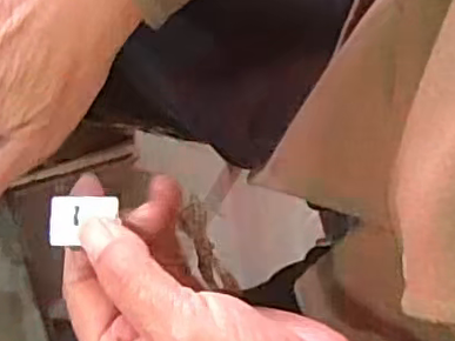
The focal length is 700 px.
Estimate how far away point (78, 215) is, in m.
0.28
